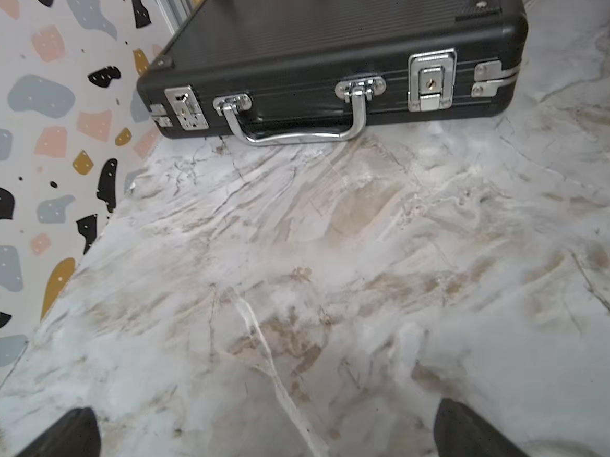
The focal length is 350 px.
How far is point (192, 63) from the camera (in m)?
0.311
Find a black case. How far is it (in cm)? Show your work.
Position in the image: (306, 25)
Opposite edges: (148, 105), (522, 3)
Size in pixels = sqrt((522 - 148)^2 + (105 - 3)^2) = 388 px
Physical size: about 29.3 cm
Depth = focal length * physical size / size in pixels = 350 * 29.3 / 388 = 26.4 cm
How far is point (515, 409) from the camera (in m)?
0.151
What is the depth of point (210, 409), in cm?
19.1
